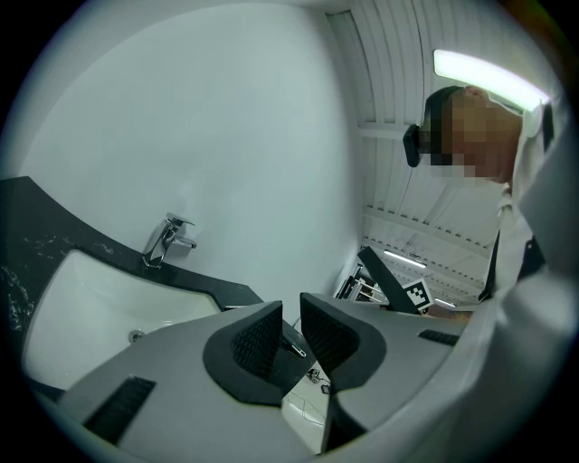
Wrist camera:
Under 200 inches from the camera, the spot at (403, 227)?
Yes.

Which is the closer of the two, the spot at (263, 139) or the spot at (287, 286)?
The spot at (263, 139).

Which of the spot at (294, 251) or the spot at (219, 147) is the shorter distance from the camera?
The spot at (219, 147).

